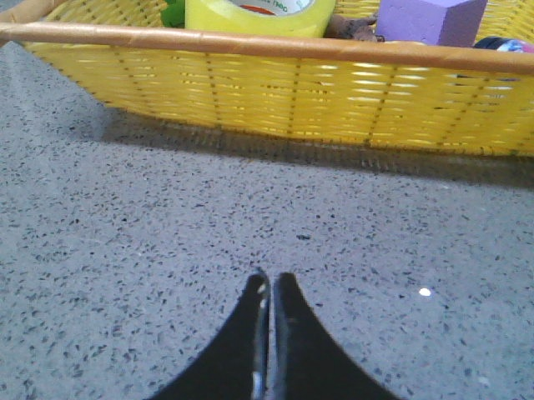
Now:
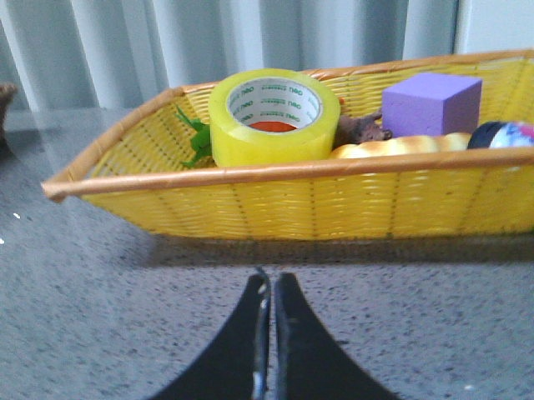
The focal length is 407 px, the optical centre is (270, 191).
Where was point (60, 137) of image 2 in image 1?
out of view
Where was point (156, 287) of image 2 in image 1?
[108, 162]
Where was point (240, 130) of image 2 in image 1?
[221, 4]
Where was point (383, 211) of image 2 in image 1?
[367, 112]
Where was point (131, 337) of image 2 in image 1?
[74, 208]
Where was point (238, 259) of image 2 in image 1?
[202, 147]
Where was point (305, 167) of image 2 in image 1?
[293, 44]
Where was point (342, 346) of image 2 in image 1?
[303, 241]
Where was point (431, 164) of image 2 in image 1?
[435, 59]
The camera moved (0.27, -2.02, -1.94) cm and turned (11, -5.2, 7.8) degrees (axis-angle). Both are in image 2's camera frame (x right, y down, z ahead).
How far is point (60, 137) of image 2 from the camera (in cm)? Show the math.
In image 1: out of view, so can't triangulate
Estimated depth ≈ 56.8 cm
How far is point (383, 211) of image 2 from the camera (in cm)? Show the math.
In image 1: (367, 112)
Lens distortion: small
Without the rotation = (367, 112) rotated by (-11, 5.2, -7.8) degrees = (398, 175)
Disparity in y = 175 − 211 = -36 px
Pixels from centre = 175 − 191 = -16 px
Depth = (focal length × move down − pixels from centre × move ahead) / disparity = (407 × (-2.02) − (-16) × (-1.94)) / (-36) = (-822.14 − 31.04) / (-36) = -853.18 / (-36) = 23.7 cm
